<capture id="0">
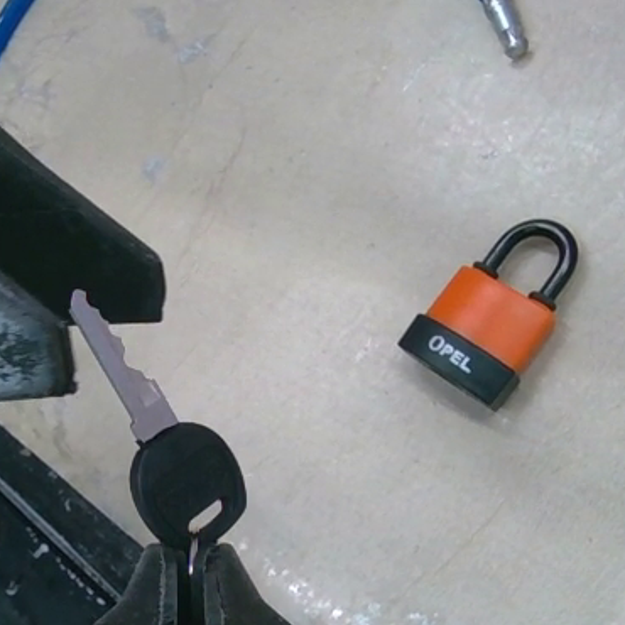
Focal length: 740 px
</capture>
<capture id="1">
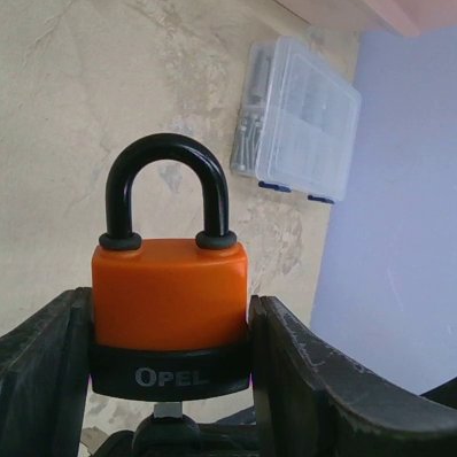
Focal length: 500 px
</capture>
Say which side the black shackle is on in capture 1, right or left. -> left
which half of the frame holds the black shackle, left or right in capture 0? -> right
